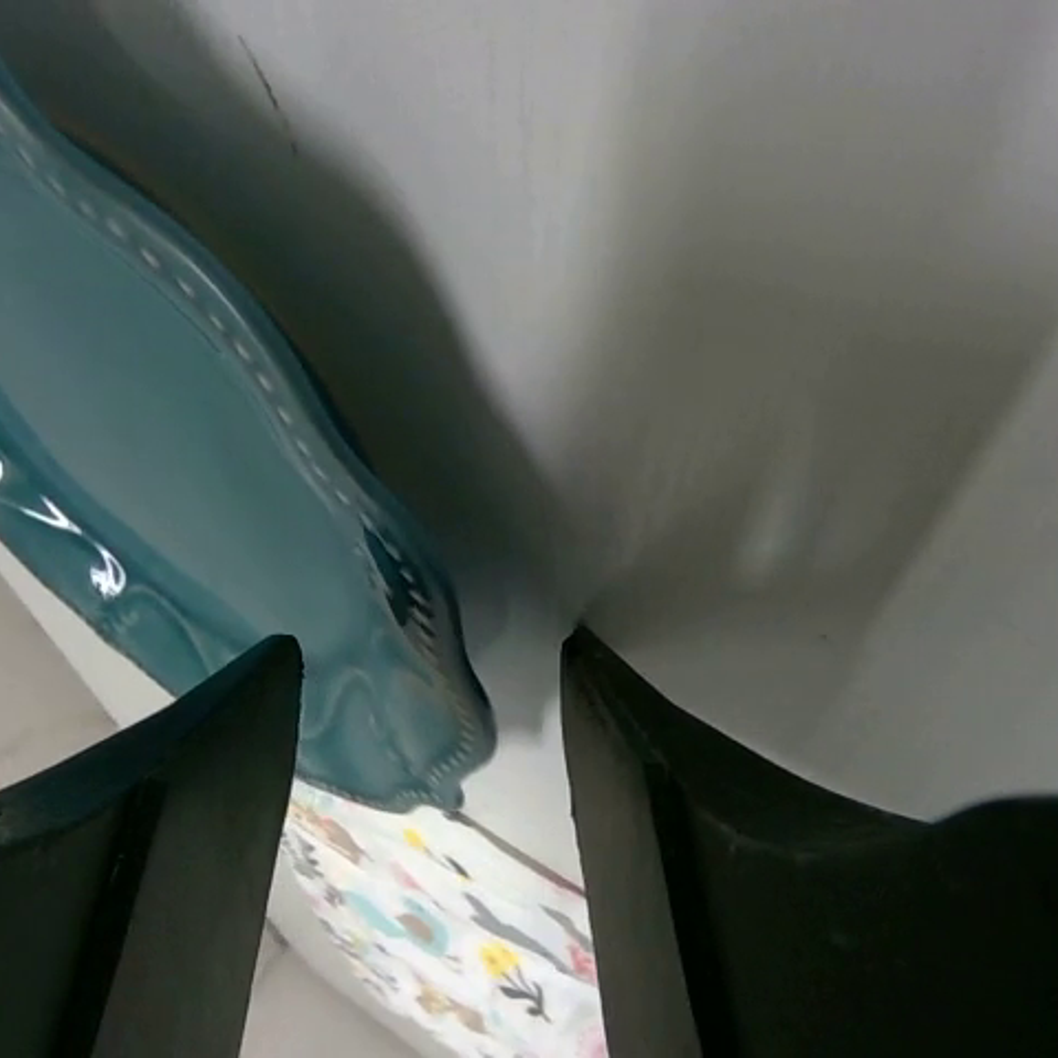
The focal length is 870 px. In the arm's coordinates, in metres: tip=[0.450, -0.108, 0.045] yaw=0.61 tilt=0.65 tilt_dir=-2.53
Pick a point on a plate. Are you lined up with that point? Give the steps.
Plate: at (62, 353)
Where the gripper would land if lowered straight down: (490, 580)
Gap right in the image ≈ -0.097 m
Gap up in the image ≈ 0.017 m
Image right, in the arm's axes = (cos(yaw), sin(yaw)) = (cos(0.61), sin(0.61)) = (0.820, 0.573)
Image up, in the arm's axes = (-sin(yaw), cos(yaw)) = (-0.573, 0.820)
Move = gap right · image right + gap up · image up = -0.097 · (0.820, 0.573) + 0.017 · (-0.573, 0.820) = (-0.089, -0.042) m
Target = tip + move = (0.450, -0.108) + (-0.089, -0.042) = (0.361, -0.150) m
Length of the move = √((-0.089)² + (-0.042)²) = 0.098 m
Lined up (within 0.02 m)? 0.098 ≥ 0.02, so no
